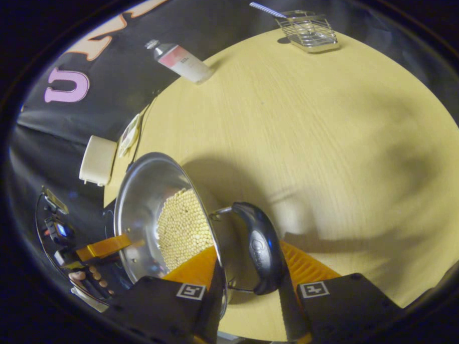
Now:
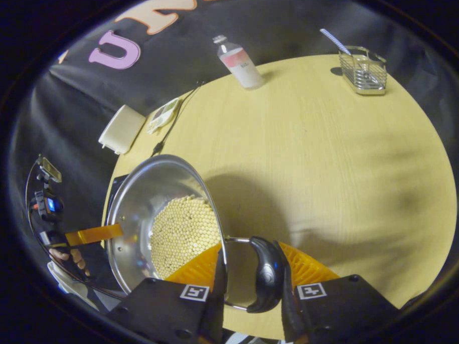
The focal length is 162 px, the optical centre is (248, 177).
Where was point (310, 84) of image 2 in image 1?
[258, 59]
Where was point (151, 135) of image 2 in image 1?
[123, 158]
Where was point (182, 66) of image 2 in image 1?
[134, 81]
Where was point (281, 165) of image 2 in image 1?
[245, 148]
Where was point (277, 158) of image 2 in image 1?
[238, 142]
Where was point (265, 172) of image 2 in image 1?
[230, 161]
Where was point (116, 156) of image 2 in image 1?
[101, 188]
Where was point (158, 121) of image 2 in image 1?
[126, 142]
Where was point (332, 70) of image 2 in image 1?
[279, 41]
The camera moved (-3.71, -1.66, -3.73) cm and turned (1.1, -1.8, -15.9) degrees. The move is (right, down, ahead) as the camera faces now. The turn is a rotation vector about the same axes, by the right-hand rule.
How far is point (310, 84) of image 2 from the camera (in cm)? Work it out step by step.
Same point in image 1: (258, 59)
Lens distortion: too large to triangulate
Estimated depth ≈ 28.7 cm
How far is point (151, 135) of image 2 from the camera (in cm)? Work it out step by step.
Same point in image 1: (123, 158)
Lens distortion: too large to triangulate
Estimated depth ≈ 53.2 cm
